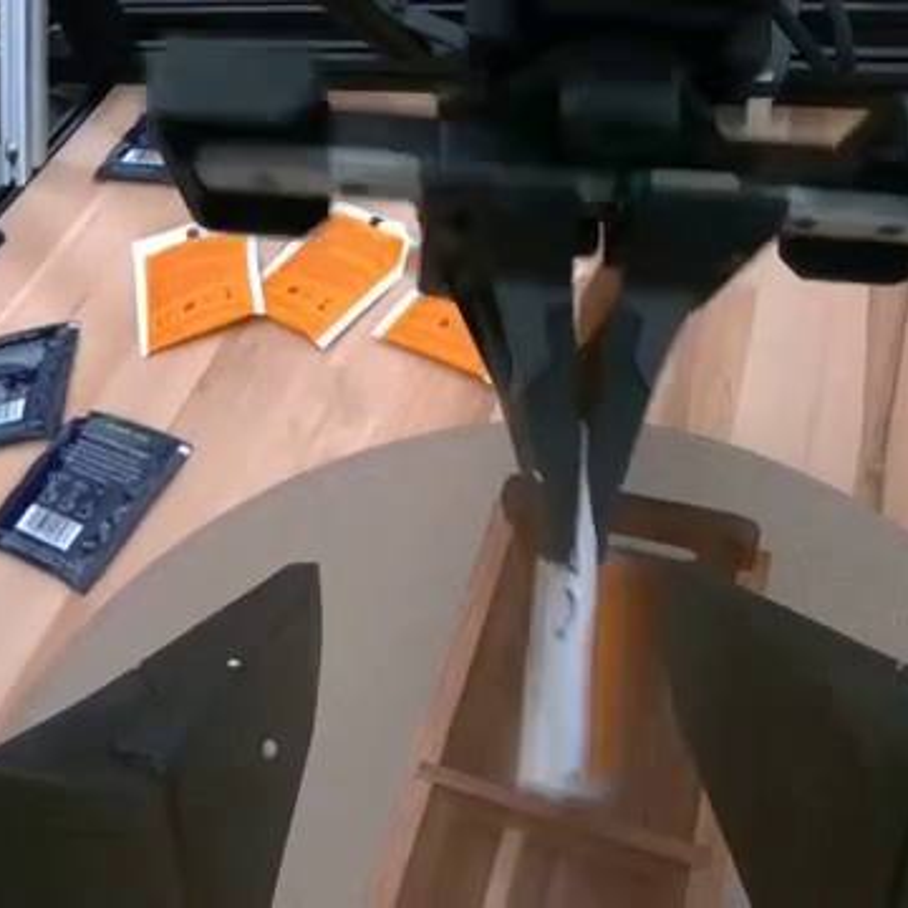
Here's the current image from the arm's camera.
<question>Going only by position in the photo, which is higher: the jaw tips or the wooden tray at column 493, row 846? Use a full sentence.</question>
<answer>The jaw tips are higher in the photo.</answer>
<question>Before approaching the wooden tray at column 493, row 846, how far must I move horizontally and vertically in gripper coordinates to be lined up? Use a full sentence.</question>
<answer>To center the wooden tray at column 493, row 846 on the tool axis, the gripper moves 1.0 centimetres to the right and 12.7 centimetres down.</answer>
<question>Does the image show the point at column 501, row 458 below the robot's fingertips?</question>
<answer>No.</answer>
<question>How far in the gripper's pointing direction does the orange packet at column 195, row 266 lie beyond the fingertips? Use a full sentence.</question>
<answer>Ignoring sideways offset, the orange packet at column 195, row 266 is ahead of the fingertips along the gripper's pointing direction by 33.2 centimetres.</answer>
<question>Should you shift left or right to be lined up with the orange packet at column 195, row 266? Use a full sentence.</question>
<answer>Horizontally, the orange packet at column 195, row 266 is offset from the gripper to the left.</answer>
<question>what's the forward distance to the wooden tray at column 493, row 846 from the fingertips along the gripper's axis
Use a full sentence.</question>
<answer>Along the tool axis, the wooden tray at column 493, row 846 sits beyond the tool tip by 8.1 centimetres.</answer>
